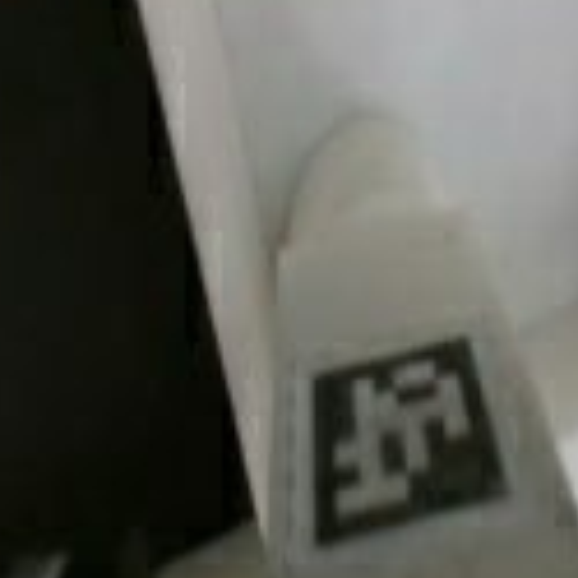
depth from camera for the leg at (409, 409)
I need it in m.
Its depth is about 0.087 m.
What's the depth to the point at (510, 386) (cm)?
8.5 cm from the camera.
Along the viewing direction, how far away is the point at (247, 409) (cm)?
I'd estimate 12.8 cm.
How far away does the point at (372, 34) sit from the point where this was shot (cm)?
Roughly 14.0 cm from the viewpoint.
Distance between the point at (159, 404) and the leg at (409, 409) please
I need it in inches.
Best guess: 3.2 in.
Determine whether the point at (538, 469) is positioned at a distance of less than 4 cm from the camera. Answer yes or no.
no
